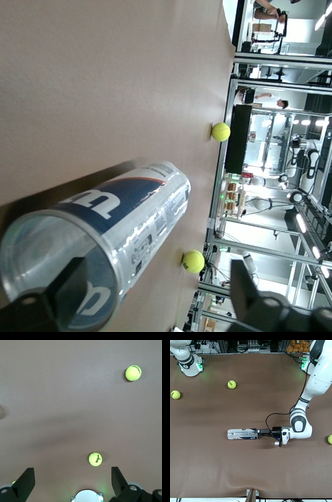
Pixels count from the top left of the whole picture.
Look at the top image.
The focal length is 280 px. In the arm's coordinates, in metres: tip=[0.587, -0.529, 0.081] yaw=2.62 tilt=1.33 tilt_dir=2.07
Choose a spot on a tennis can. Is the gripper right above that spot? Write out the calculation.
Tennis can: at (110, 227)
Going straight down, the gripper lands at: (133, 271)
Offset right in the picture ≈ 0.005 m, ignoring height (the point only appears left of the landing spot because of the viewpoint)
Offset up in the picture ≈ 0.029 m
Picture right, in the arm's axes = (cos(yaw), sin(yaw)) = (cos(2.62), sin(2.62)) = (-0.867, 0.498)
Picture up, in the arm's axes = (-sin(yaw), cos(yaw)) = (-0.498, -0.867)
Move = offset right · picture right + offset up · picture up = 0.005 · (-0.867, 0.498) + 0.029 · (-0.498, -0.867) = (-0.019, -0.023) m
Goal = tip + move = (0.587, -0.529) + (-0.019, -0.023) = (0.568, -0.552) m
Length of the move = √((-0.019)² + (-0.023)²) = 0.030 m
Lined up (within 0.02 m)? 0.030 ≥ 0.02, so no
